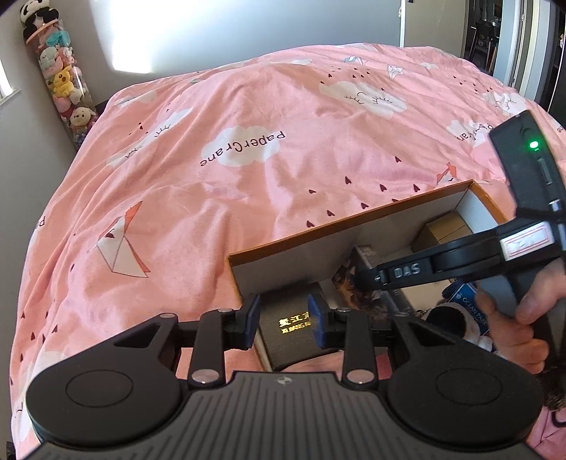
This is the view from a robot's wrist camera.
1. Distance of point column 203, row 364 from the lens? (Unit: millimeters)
roughly 65 millimeters
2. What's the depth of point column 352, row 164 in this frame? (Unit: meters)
roughly 0.427 meters
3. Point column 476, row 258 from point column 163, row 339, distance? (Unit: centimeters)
roughly 15.1 centimeters
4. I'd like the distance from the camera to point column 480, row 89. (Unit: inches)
roughly 25.2 inches
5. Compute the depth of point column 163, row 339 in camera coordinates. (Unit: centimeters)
roughly 7.7 centimeters
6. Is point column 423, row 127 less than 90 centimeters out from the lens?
yes
